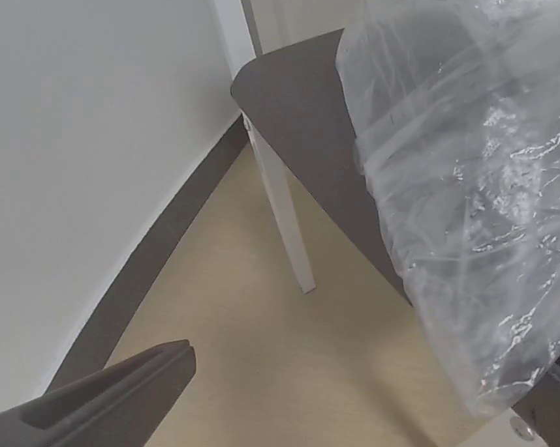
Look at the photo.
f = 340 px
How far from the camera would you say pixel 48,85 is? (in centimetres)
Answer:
46.6 centimetres
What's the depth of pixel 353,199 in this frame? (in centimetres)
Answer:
15.4 centimetres
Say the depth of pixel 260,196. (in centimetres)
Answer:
84.5 centimetres
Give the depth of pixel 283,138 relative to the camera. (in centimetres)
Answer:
21.1 centimetres
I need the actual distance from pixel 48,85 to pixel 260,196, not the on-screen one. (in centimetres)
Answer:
52.0 centimetres
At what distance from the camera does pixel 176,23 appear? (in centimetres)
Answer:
67.6 centimetres
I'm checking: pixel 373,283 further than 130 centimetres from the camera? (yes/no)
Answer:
no
